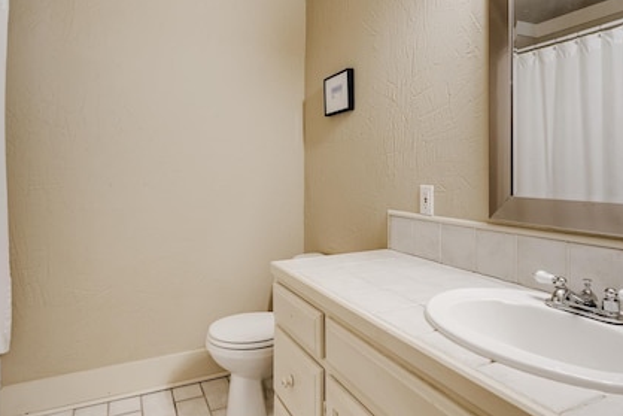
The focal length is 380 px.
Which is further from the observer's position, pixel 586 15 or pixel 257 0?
pixel 257 0

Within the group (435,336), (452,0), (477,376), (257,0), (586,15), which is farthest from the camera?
(257,0)

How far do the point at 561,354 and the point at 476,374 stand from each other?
1.27ft

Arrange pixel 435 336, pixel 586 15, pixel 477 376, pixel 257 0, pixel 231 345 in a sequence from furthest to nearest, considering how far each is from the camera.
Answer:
1. pixel 257 0
2. pixel 231 345
3. pixel 586 15
4. pixel 435 336
5. pixel 477 376

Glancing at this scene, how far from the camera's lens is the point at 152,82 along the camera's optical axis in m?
1.97

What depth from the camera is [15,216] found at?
178 centimetres

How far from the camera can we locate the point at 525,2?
42.1 inches

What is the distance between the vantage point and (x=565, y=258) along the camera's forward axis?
3.29 ft

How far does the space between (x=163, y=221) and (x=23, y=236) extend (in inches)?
24.9

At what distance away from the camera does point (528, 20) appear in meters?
1.07

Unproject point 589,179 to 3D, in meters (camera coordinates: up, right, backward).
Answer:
(0.08, 0.69, -0.96)

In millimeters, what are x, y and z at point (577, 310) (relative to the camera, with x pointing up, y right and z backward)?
(-217, 575, -860)

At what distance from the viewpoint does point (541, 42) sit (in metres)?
1.04

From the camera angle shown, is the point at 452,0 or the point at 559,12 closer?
the point at 559,12

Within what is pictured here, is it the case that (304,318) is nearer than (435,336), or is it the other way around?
(435,336)

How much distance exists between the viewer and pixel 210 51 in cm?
208

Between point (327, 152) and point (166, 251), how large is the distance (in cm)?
105

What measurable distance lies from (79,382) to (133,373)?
0.81 feet

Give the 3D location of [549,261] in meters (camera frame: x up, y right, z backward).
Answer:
(-0.14, 0.63, -1.04)

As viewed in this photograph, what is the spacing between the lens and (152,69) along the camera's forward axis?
1.96 m

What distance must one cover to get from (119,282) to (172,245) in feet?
1.03

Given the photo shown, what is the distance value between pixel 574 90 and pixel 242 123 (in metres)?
1.66

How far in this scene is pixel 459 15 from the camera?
1263mm
